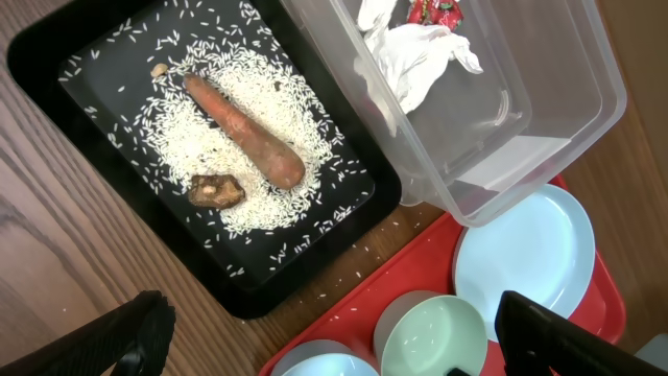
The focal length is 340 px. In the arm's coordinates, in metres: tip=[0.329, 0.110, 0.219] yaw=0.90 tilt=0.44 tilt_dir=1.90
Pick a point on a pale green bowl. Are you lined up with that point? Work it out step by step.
Pale green bowl: pixel (430, 337)
Where the gripper would land: (272, 203)
Error right in the image ~ 0.168 m
Error up in the image ~ -0.149 m
Image right, in the arm's axes = (cos(yaw), sin(yaw)) = (cos(0.90), sin(0.90)) = (0.622, 0.783)
Image up, in the arm's axes = (-sin(yaw), cos(yaw)) = (-0.783, 0.622)
Move = error right * image right + error up * image up = 0.168 * (0.622, 0.783) + (-0.149) * (-0.783, 0.622) = (0.221, 0.039) m
Goal = tip + move = (0.329, 0.110) + (0.221, 0.039) = (0.550, 0.149) m
Length of the move = sqrt(0.221**2 + 0.039**2) = 0.224 m
Lined up (within 0.02 m)? 0.224 >= 0.02, so no
